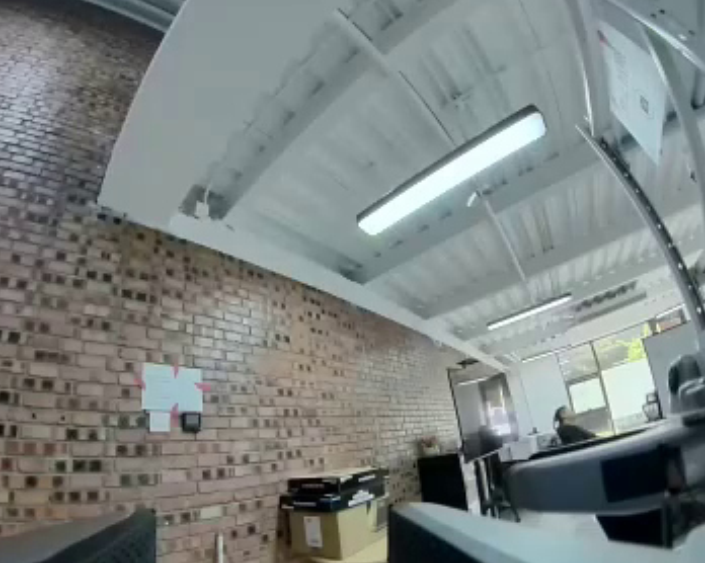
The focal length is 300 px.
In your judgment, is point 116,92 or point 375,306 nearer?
point 116,92

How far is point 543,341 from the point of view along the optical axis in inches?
203.95

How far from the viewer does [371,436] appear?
2.131 metres

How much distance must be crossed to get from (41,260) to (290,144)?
52.88 inches

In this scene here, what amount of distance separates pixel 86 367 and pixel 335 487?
48.39 inches

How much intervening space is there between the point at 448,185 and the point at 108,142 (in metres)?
1.992

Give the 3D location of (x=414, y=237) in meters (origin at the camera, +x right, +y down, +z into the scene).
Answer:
(0.545, -0.387, 2.832)

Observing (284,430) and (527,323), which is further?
(527,323)

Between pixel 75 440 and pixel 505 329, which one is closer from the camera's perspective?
pixel 75 440

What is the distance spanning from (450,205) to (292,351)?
1.734 meters

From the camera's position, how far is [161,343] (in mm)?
1202

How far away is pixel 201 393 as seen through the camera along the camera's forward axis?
124.3 centimetres

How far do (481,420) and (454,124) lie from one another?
2072 millimetres

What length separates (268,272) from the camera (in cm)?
204.2

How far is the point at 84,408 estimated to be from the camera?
0.796 meters

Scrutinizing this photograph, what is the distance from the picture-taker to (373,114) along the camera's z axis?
1.767 m

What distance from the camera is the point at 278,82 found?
4.846 ft

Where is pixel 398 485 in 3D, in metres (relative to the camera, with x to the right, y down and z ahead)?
(0.438, 1.568, 2.126)

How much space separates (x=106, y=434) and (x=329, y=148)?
1926 millimetres

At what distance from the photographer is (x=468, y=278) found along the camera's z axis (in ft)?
12.299

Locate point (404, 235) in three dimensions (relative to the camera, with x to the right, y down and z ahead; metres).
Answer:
(0.459, -0.406, 2.846)

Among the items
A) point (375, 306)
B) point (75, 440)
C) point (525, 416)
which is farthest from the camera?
point (525, 416)

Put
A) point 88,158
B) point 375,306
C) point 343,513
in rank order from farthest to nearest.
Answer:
1. point 375,306
2. point 88,158
3. point 343,513
